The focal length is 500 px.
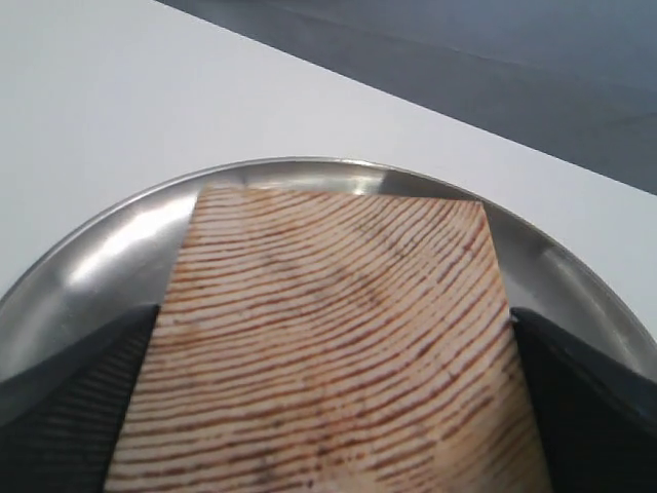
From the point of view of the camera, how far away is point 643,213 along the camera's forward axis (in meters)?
0.326

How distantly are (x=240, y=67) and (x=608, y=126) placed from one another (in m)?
0.664

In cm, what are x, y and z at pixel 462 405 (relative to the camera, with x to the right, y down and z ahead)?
(2.4, 3.2, 9.1)

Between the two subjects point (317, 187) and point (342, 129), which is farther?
point (342, 129)

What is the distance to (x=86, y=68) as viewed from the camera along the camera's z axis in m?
0.359

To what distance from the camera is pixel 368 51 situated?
3.059 ft

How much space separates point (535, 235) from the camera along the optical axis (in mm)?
271

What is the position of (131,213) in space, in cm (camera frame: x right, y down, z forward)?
(-9.2, -0.6, 23.8)

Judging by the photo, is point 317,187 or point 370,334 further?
point 317,187

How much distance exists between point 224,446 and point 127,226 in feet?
0.630

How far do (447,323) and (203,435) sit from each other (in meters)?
0.055

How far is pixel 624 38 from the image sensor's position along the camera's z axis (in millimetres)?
734

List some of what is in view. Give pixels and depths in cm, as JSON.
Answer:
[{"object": "round silver plate", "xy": [93, 267], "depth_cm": 21.5}, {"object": "wooden cube", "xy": [329, 340], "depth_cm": 10.1}]

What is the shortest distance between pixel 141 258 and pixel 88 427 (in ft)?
0.497

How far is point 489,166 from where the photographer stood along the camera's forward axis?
33.9 cm

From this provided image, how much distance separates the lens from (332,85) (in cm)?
38.9

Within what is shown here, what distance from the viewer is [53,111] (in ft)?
1.036

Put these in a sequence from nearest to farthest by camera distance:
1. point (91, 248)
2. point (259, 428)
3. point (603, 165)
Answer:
point (259, 428), point (91, 248), point (603, 165)
